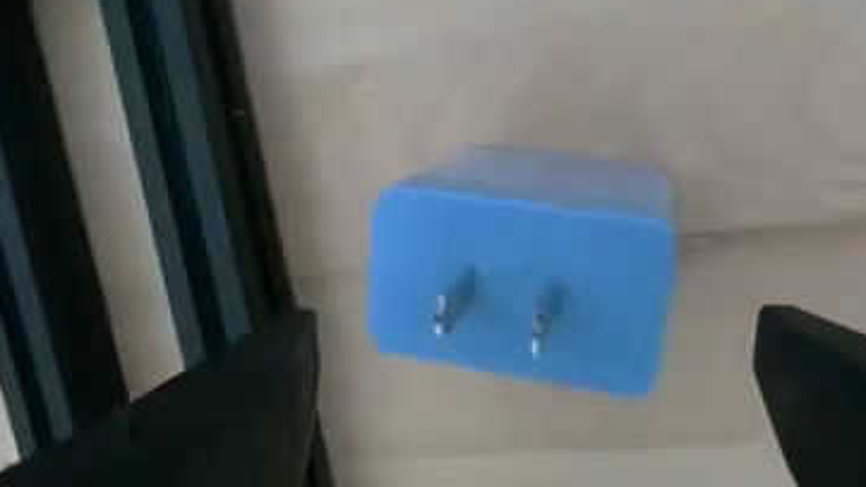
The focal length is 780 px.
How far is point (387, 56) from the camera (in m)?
0.167
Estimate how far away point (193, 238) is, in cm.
17.1
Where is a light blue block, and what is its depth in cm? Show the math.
Position in the image: (548, 221)
Edges: (373, 239), (674, 287)
Span in the image = √((674 - 373)² + (287 - 239)²) = 305 px
Physical span ≈ 4.4 cm
Depth = focal length · physical span / span in the image = 780 · 4.4 / 305 = 11.3 cm
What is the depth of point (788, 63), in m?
0.147
